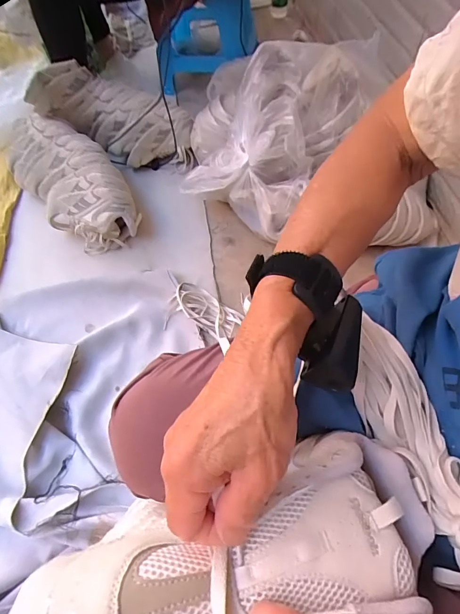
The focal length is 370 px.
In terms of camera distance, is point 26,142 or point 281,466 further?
point 26,142

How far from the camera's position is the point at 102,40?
1.29 m

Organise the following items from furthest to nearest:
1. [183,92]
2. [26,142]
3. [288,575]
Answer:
1. [183,92]
2. [26,142]
3. [288,575]

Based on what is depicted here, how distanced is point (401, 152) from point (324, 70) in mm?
631

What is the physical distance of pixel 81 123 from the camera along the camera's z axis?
3.498ft

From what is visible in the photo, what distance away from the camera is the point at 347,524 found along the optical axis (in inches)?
8.72

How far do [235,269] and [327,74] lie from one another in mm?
453

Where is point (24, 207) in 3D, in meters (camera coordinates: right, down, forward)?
(-0.588, -0.285, 1.053)

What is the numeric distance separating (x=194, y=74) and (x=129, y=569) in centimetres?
139.6

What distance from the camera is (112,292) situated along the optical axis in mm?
868

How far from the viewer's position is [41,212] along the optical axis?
1.01 metres

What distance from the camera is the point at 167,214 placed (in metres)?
0.98

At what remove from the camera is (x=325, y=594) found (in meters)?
0.20

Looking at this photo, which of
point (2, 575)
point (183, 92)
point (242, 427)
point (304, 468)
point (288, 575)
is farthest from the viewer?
point (183, 92)

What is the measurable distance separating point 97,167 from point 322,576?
90.9 centimetres

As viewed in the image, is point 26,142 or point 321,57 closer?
point 321,57

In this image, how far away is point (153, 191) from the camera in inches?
40.31

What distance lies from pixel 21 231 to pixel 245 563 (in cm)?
108.5

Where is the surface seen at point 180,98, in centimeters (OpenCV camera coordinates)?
(-17.4, -73.8, 130.2)

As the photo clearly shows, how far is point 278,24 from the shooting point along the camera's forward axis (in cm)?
164.1

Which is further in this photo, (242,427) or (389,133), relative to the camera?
(389,133)

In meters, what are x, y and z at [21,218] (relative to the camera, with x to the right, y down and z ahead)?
(-0.596, -0.252, 1.051)

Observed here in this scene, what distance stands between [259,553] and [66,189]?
37.03 inches
